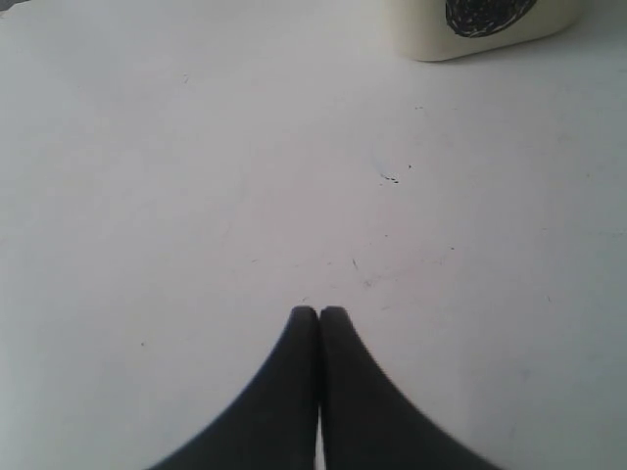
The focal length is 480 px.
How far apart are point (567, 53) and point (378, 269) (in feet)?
0.760

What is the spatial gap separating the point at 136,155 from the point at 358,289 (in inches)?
9.51

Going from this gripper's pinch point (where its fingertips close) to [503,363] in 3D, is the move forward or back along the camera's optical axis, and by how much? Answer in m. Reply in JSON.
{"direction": "forward", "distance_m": 0.103}

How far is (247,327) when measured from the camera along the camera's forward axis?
26.8 cm

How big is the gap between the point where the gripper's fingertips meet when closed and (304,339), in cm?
2.4

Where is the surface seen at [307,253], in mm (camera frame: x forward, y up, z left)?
(293, -24, 3)

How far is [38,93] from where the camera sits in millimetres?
533

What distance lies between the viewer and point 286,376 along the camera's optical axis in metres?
0.084

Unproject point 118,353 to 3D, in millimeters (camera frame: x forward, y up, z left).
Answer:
(278, -81, 111)

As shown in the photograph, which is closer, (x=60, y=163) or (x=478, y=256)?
(x=478, y=256)

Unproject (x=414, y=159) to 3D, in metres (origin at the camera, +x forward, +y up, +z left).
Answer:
(0.326, 0.037, -0.070)

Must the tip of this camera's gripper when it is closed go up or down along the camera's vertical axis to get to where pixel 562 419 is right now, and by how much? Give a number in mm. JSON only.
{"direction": "down", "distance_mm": 54}

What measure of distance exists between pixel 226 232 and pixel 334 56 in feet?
0.688

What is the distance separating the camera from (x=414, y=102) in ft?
1.205

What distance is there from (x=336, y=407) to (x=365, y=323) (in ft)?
0.591

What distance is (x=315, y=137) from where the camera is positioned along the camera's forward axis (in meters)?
0.367

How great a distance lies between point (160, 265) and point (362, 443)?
0.272 meters

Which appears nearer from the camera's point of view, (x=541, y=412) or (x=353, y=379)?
(x=353, y=379)

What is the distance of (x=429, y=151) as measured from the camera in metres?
0.328

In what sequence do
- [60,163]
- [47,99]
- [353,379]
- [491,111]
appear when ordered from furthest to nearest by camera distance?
[47,99]
[60,163]
[491,111]
[353,379]

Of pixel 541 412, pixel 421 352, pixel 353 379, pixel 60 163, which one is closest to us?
pixel 353 379

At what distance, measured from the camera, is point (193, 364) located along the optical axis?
261mm

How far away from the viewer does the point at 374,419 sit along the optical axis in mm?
71

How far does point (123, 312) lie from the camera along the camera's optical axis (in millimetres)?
297

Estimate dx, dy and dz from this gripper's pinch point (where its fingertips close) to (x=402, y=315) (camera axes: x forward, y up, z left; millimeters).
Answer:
(130, -21, -45)

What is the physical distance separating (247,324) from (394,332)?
81mm
